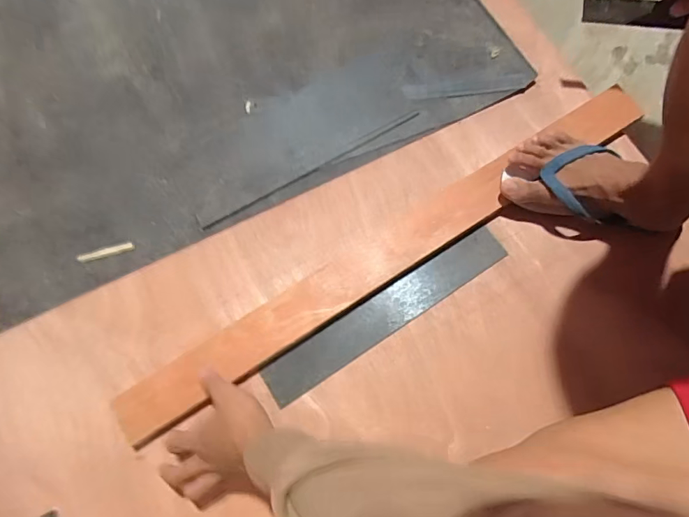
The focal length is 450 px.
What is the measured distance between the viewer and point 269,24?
737mm

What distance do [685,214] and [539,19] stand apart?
0.493m

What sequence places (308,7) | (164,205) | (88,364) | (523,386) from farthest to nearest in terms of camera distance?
1. (308,7)
2. (164,205)
3. (88,364)
4. (523,386)

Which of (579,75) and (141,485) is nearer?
(141,485)

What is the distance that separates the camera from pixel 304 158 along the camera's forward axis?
677 millimetres

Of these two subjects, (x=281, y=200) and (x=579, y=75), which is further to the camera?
(x=579, y=75)

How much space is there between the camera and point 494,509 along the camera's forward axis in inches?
10.02

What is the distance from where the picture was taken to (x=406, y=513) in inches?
10.94

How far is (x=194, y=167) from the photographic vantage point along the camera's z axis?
0.680 metres

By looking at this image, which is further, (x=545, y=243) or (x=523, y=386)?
(x=545, y=243)

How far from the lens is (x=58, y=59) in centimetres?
79.4

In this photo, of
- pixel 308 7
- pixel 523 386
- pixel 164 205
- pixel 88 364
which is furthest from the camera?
pixel 308 7

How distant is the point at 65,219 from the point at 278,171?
30.6 centimetres

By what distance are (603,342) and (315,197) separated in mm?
434

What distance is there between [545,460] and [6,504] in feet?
1.971

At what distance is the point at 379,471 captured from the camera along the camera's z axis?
0.334 metres

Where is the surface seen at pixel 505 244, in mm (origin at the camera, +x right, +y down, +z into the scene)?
(223, -20, 614)

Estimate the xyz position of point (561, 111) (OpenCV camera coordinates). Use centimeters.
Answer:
(33.9, -22.9, 68.3)

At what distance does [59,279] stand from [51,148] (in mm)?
210

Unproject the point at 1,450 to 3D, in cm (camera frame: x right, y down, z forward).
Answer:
(-41.3, 23.3, 58.6)

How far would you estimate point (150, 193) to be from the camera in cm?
67.7

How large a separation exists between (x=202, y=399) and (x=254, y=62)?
49.7 cm

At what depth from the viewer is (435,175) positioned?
0.655 metres
